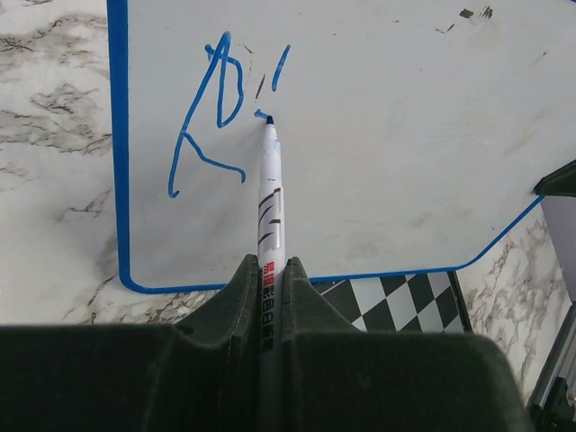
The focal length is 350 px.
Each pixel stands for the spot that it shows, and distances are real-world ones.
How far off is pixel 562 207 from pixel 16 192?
789 millimetres

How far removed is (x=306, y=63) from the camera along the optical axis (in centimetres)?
13.7

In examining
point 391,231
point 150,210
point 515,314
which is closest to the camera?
point 150,210

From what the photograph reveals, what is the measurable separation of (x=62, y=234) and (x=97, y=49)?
12.0 centimetres

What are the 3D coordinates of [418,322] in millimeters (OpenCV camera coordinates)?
(127, 101, 348)

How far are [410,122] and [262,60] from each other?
0.083 metres

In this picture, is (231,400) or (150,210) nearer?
(231,400)

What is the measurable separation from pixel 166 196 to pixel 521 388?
0.583 m

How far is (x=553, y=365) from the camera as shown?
0.584 m

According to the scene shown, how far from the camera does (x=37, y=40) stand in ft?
0.667

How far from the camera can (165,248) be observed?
18.9cm

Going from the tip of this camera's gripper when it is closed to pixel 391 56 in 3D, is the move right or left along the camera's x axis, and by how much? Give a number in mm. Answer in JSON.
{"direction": "right", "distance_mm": 48}

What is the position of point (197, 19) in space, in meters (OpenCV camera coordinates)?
(-0.030, -0.066, 0.114)

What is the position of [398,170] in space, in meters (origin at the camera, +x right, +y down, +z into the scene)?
(0.061, -0.028, 0.198)

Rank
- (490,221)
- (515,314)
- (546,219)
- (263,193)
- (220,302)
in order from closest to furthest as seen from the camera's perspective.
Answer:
(220,302)
(263,193)
(490,221)
(515,314)
(546,219)

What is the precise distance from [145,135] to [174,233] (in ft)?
0.196

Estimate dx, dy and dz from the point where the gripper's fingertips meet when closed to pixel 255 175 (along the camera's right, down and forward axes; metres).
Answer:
(-0.011, -0.040, 0.022)

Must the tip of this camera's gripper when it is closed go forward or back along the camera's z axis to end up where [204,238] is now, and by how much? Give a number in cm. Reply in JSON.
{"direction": "forward", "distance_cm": 4.3}

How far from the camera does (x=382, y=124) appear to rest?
0.558 ft

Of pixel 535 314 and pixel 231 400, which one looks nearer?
pixel 231 400

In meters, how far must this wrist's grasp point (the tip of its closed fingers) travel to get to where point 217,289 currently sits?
0.110

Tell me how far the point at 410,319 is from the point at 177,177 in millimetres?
273

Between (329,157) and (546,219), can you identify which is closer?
(329,157)

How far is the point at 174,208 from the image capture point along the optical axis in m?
0.170

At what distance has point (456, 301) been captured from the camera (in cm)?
39.3

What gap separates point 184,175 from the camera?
6.24 inches

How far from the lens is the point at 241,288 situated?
0.101 meters
